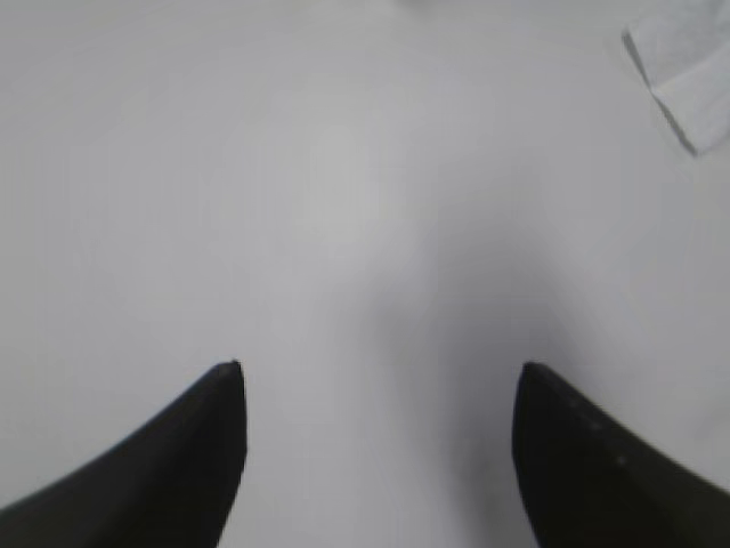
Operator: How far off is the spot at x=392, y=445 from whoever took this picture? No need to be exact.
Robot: Maybe 324 millimeters.
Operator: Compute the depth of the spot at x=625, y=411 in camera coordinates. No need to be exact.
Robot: That's 312 millimeters.
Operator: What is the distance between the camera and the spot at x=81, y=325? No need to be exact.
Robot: It's about 340 millimeters away.
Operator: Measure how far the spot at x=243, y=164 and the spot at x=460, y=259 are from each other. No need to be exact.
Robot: Estimated: 138 millimeters.
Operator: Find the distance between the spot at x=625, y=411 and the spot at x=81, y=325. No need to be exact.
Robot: It comes to 319 millimeters.
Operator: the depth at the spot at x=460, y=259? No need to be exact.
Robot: 318 millimeters from the camera.
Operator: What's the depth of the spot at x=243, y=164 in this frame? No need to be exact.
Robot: I'd estimate 329 millimeters.
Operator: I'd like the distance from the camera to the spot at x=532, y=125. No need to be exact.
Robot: Maybe 313 millimeters.
